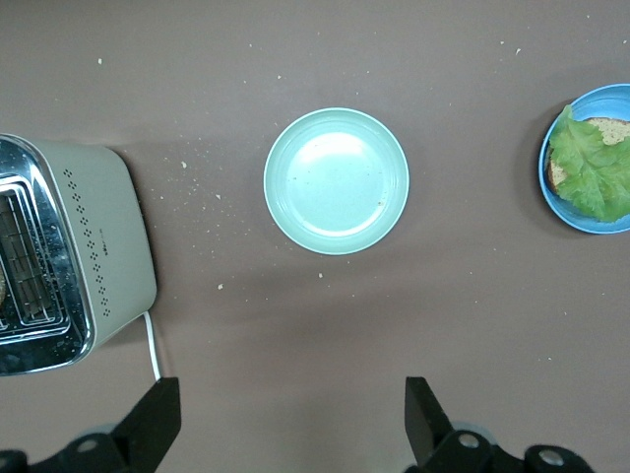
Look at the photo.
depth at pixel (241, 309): 57.8 centimetres
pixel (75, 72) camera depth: 52.1 centimetres
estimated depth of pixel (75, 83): 52.3 centimetres
